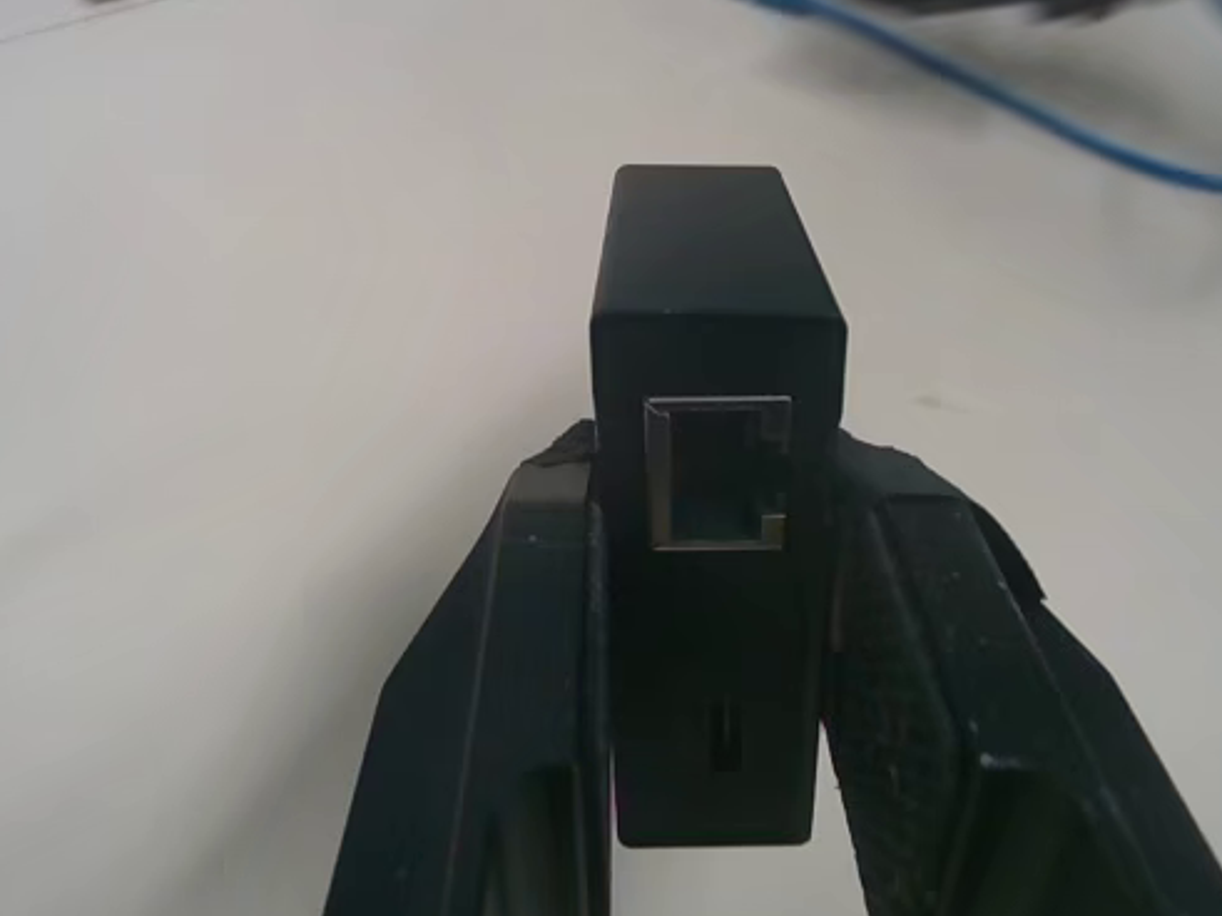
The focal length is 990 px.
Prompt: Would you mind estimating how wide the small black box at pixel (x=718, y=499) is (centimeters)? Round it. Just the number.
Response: 2

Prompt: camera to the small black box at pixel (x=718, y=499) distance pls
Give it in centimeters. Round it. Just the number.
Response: 8

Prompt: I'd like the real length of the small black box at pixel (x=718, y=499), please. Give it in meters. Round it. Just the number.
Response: 0.07

